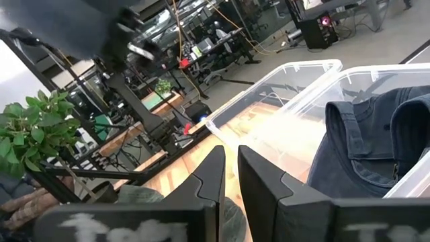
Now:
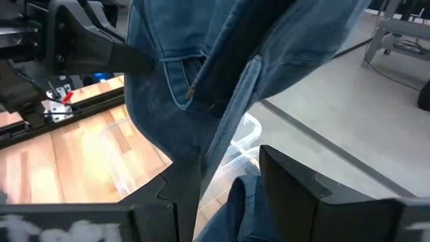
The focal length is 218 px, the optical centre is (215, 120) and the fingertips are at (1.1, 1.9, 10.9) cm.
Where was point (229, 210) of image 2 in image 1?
[331, 136]
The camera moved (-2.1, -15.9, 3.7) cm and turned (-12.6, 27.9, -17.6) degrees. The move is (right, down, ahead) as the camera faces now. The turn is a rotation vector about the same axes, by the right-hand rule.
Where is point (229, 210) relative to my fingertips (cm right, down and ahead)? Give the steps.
In image 1: (331, 136)
Lens distortion: small
Corrected for the turn = (331, 136) rotated by (12.6, -27.9, 17.6) degrees = (215, 104)
Shift in y = 104 - 210 = -106 px
Pixels from centre = 104 - 120 = -16 px
Depth = (focal length * move down - pixels from centre * move ahead) / shift = (218 * (-15.9) - (-16) * 3.7) / (-106) = (-3466.2 - (-59.2)) / (-106) = -3407 / (-106) = 32.1 cm
Right of the camera = (x - centre x) * depth / focal length = (229 - 215) * 32.1 / 218 = 2.1 cm
Down from the camera = (y - centre y) * depth / focal length = (210 - 120) * 32.1 / 218 = 13.3 cm
Offset = (right, down, depth) - fingertips = (2.1, 13.3, 32.1) - (1.1, 1.9, 10.9) = (1.0, 11.4, 21.2) cm
Between the fingers? no
